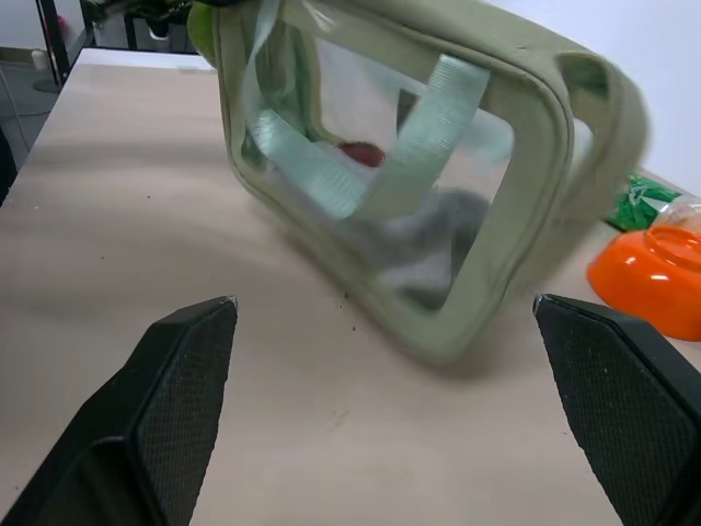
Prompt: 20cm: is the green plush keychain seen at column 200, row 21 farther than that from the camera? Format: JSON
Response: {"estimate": true}

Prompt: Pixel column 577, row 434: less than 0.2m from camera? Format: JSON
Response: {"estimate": true}

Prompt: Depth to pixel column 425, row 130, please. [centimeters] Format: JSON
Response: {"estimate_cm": 20.1}

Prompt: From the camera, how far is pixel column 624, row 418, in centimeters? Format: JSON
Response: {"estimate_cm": 7.1}

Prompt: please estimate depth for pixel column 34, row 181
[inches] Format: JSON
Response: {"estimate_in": 14.5}

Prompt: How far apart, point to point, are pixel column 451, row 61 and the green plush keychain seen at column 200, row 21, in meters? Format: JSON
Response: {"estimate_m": 0.205}

